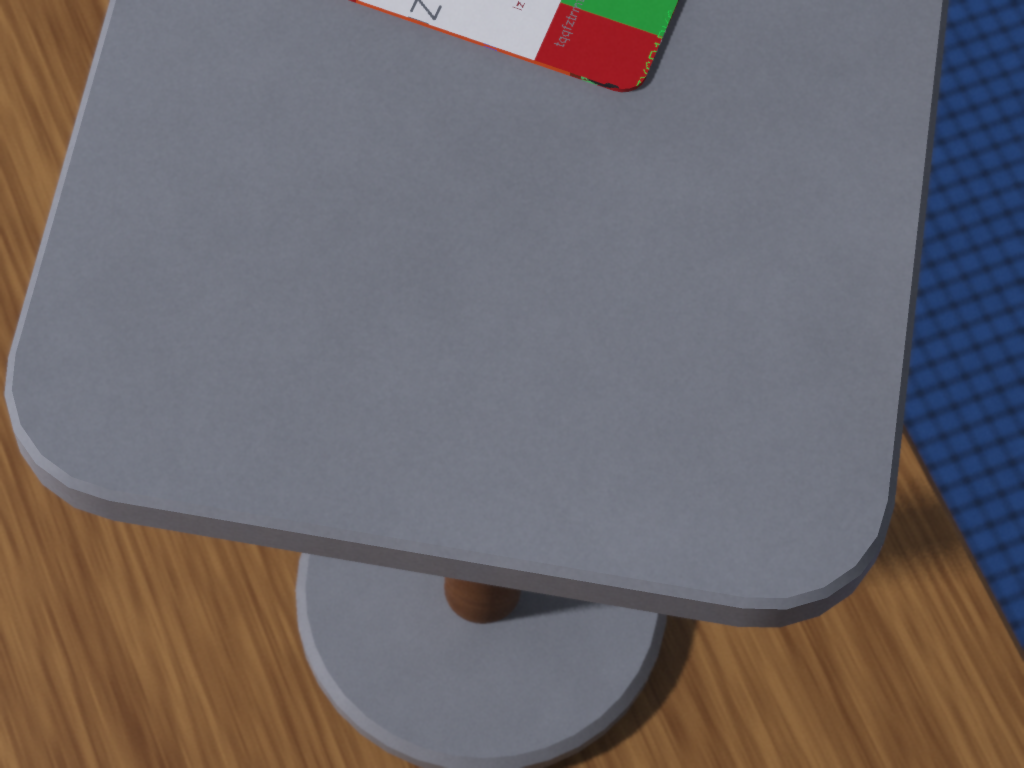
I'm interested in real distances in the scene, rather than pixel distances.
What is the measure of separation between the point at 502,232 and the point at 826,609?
6.1cm

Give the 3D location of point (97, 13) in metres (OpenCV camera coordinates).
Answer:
(-0.094, -0.084, 0.578)

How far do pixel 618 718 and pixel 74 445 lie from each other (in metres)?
0.226

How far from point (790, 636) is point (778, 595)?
22.7 centimetres

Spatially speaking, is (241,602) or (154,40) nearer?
(154,40)

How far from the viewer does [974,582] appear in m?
0.526

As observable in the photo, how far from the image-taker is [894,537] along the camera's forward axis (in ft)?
1.737

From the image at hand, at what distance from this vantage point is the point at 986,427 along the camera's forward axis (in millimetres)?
1376

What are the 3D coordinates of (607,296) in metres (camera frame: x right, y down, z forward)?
(0.012, -0.011, 0.312)

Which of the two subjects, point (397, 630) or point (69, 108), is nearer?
point (397, 630)

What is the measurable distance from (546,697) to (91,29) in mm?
190

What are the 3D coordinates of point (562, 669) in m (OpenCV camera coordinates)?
(0.010, 0.057, 0.505)

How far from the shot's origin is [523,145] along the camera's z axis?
12.62 inches

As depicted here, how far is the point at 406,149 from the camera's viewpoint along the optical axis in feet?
1.049

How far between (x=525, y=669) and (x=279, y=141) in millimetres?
207

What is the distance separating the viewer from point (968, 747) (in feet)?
1.673

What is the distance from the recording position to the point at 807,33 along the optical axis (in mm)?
330

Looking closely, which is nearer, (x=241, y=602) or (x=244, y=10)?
(x=244, y=10)

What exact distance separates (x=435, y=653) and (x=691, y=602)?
21.4 centimetres

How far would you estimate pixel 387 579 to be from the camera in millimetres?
512

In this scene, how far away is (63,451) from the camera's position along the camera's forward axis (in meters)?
0.300

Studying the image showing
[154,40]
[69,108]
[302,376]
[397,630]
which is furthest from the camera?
[69,108]

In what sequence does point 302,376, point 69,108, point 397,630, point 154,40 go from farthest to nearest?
point 69,108
point 397,630
point 154,40
point 302,376
